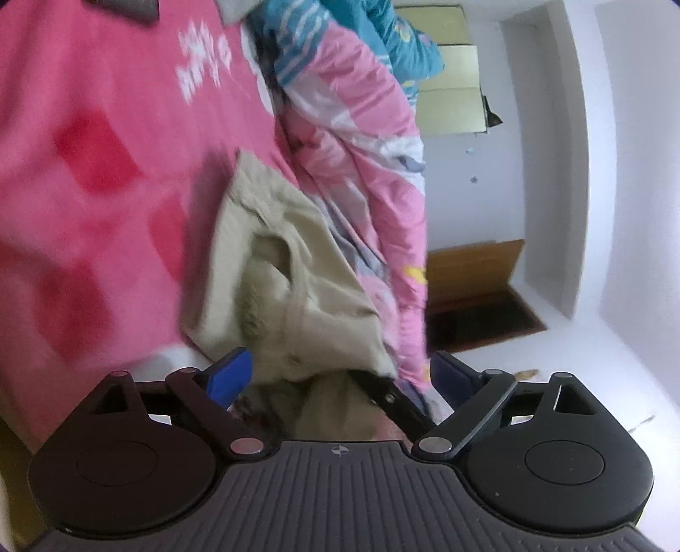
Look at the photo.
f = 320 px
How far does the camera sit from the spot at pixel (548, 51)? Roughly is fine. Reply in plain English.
Relative to the camera, the spot at pixel (548, 51) sits at a depth of 6 ft.
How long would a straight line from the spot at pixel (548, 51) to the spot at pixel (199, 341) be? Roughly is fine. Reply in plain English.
A straight line from the spot at pixel (548, 51) to the spot at pixel (199, 341) would be 10 ft long.
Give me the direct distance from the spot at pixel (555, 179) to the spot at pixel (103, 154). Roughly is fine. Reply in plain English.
Measured in 3D, the distance from the spot at pixel (555, 179) to the spot at pixel (103, 154) is 11 ft.
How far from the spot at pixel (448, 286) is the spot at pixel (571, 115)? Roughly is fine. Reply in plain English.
Measured in 3D, the distance from the spot at pixel (571, 115) to the spot at pixel (448, 286) is 6 ft.
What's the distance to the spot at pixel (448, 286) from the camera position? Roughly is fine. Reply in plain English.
The spot at pixel (448, 286) has a depth from the camera of 9 ft.
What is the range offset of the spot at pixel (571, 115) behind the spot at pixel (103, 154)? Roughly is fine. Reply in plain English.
Along the optical axis, the spot at pixel (571, 115) is offset behind the spot at pixel (103, 154) by 5 ft.
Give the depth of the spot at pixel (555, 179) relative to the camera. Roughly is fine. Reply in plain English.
The spot at pixel (555, 179) is at a depth of 8 ft.
